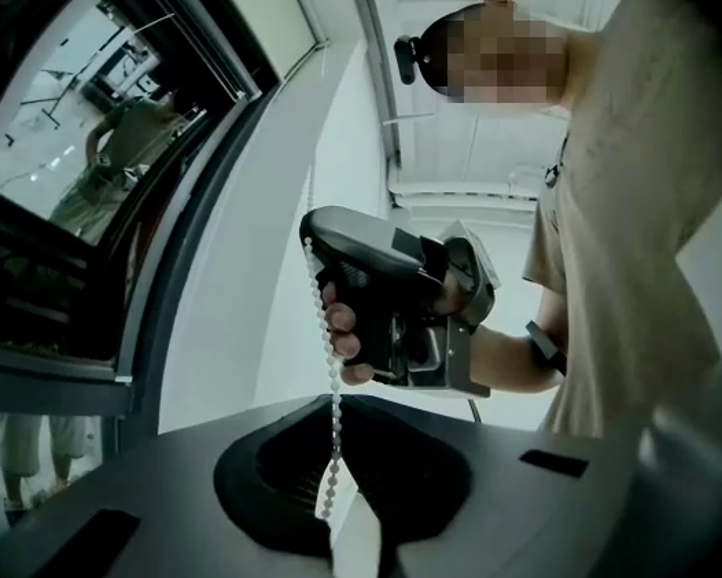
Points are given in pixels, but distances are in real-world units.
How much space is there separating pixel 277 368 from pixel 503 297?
1.973 meters

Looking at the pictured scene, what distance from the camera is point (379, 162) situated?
1.187m

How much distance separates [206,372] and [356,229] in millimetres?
308

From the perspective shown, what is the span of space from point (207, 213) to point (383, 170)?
4.416 feet

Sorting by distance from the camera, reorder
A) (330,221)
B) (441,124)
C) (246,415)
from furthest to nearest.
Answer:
1. (441,124)
2. (330,221)
3. (246,415)

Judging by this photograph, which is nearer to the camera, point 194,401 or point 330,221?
point 330,221

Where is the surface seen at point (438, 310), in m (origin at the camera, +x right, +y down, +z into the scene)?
(0.061, 0.017, 0.161)

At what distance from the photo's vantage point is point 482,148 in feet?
4.891

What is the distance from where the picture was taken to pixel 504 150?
144.2cm

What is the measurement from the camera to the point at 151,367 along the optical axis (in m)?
0.248

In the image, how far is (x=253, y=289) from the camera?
278mm

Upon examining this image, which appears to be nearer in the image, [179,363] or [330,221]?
[330,221]

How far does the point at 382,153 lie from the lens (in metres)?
1.367

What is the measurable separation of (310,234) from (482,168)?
2237mm

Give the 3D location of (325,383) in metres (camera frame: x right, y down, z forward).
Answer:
(-0.078, 0.222, 0.454)

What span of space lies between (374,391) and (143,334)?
4.041ft

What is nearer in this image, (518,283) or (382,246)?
(382,246)

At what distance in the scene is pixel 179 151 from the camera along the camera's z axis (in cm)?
38.7

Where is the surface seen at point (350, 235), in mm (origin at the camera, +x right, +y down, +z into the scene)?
(-6, -31, 119)

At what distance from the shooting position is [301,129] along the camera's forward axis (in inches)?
15.31

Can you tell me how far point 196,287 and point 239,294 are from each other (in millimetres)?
114

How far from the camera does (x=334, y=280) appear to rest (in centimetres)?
16.0

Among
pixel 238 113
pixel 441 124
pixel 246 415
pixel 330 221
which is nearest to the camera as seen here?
pixel 246 415
